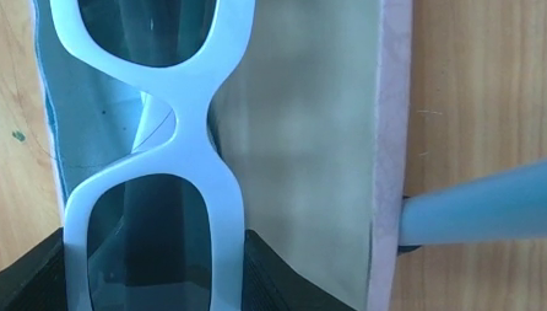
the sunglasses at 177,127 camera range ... 12.1 cm
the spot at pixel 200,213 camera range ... 12.7 cm
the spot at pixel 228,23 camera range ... 11.8 cm
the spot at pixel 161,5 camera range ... 11.8 cm
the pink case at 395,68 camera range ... 14.7 cm
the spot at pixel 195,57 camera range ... 11.8 cm
